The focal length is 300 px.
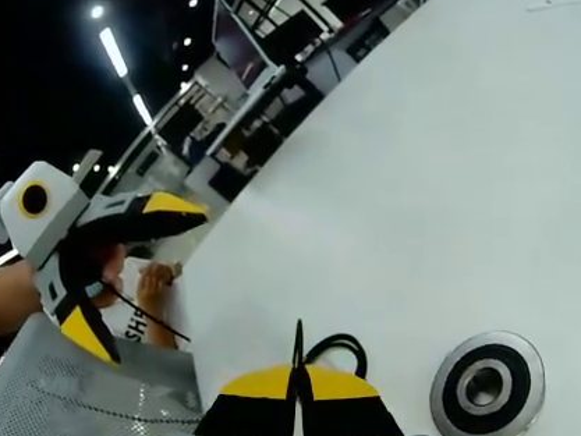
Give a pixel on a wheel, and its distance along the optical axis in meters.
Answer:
[486,387], 0.069 meters

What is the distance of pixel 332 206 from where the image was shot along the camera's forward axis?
0.27 metres

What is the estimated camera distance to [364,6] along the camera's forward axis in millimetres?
2233

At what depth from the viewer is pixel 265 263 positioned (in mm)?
294

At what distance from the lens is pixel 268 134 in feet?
10.19

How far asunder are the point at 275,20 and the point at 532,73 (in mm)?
4258

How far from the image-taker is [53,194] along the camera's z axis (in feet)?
0.59

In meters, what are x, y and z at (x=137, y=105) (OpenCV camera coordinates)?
(-2.256, -1.650, 3.682)

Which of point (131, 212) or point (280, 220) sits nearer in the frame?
point (131, 212)

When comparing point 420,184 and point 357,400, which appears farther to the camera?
point 420,184

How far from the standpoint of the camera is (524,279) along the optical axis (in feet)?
0.32

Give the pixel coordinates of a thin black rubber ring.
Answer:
(298, 344)

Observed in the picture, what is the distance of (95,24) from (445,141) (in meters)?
3.00

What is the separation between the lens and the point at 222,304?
306 millimetres

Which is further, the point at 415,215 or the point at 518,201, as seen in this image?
the point at 415,215

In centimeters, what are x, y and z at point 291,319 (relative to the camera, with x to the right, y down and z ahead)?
(0.1, 7.3, 20.3)

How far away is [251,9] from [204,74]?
1.31 metres

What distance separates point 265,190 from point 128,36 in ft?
10.21

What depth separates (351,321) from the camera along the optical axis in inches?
6.37
